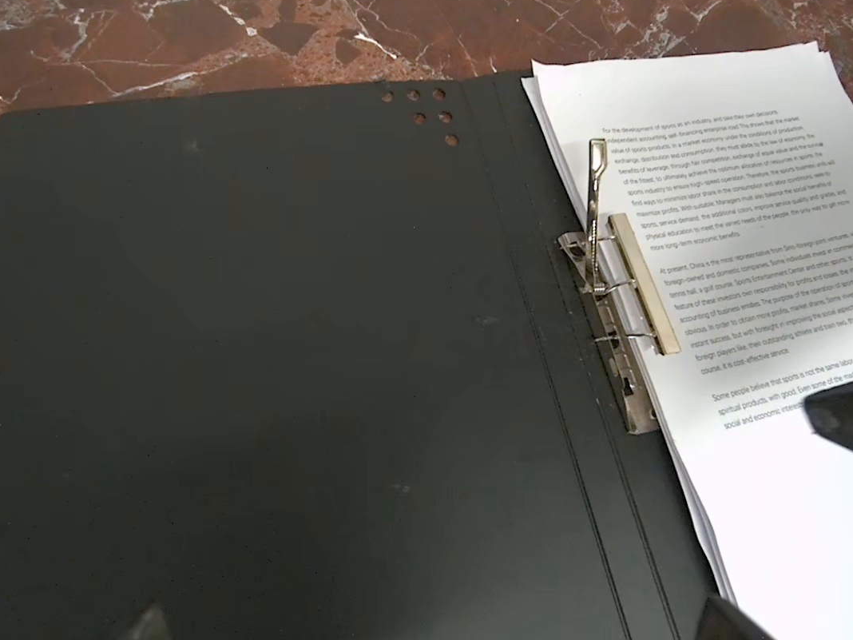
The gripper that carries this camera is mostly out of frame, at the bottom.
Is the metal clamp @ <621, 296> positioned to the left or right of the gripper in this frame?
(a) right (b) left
(a) right
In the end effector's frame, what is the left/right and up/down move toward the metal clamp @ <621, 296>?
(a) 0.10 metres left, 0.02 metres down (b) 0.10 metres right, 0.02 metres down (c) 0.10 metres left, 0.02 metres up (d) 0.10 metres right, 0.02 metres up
(b) 0.10 metres right, 0.02 metres down
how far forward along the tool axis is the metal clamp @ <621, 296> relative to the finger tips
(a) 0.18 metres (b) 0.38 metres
(a) 0.18 metres
